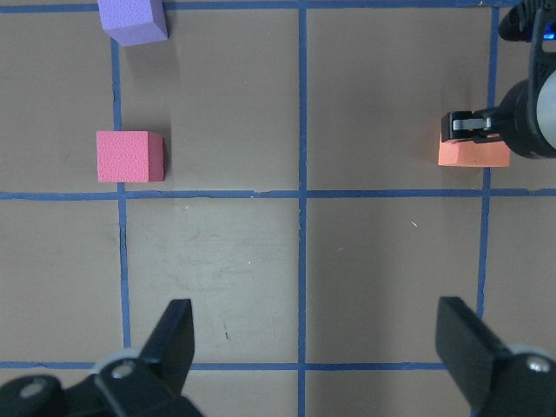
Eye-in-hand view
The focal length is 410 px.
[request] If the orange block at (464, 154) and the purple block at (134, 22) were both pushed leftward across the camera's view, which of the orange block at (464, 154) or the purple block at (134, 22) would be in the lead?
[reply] the purple block
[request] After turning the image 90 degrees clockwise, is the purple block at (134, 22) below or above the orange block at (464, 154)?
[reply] above
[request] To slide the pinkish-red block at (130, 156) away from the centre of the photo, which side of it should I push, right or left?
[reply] right
